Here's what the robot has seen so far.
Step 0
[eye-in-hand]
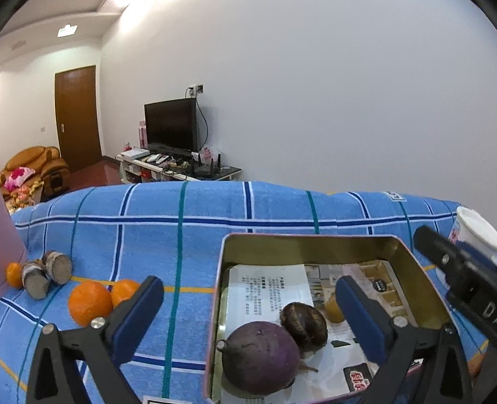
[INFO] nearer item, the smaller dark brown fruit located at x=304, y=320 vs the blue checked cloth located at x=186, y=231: the smaller dark brown fruit
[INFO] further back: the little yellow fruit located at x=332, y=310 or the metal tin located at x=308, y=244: the metal tin
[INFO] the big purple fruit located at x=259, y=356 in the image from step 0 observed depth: 9.0 centimeters
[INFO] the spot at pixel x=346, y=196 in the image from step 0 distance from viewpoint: 26.2 centimeters
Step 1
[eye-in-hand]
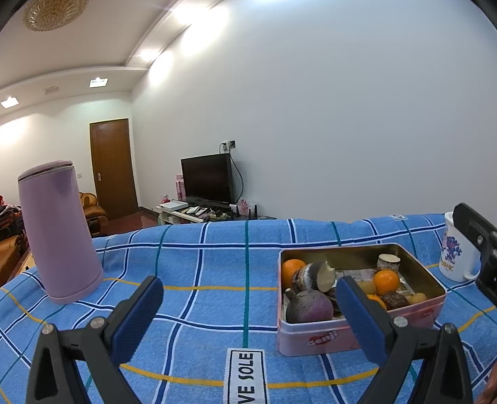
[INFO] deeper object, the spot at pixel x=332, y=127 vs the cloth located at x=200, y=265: the spot at pixel x=332, y=127
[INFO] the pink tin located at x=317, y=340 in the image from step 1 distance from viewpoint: 15.1 centimeters
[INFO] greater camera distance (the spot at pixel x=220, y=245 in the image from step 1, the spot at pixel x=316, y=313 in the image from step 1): the spot at pixel x=220, y=245 in the image from step 1
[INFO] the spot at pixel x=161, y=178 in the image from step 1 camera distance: 304.6 centimeters
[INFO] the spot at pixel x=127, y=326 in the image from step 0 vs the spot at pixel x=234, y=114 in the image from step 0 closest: the spot at pixel x=127, y=326 in the image from step 0
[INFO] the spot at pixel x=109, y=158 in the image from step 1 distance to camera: 355.2 centimeters
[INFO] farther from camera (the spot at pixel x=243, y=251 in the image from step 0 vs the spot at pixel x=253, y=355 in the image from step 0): the spot at pixel x=243, y=251 in the image from step 0
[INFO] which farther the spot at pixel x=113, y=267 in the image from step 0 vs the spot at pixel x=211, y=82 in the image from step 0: the spot at pixel x=211, y=82 in the image from step 0
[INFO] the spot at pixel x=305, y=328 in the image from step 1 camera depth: 15.0 centimeters
